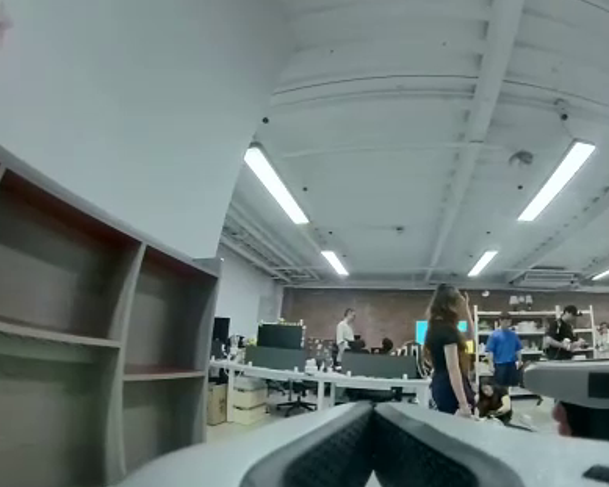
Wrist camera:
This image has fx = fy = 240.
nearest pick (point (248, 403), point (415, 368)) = Point (415, 368)
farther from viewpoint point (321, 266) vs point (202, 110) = Point (321, 266)
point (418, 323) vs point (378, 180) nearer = Point (378, 180)
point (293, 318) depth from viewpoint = 15.7 ft
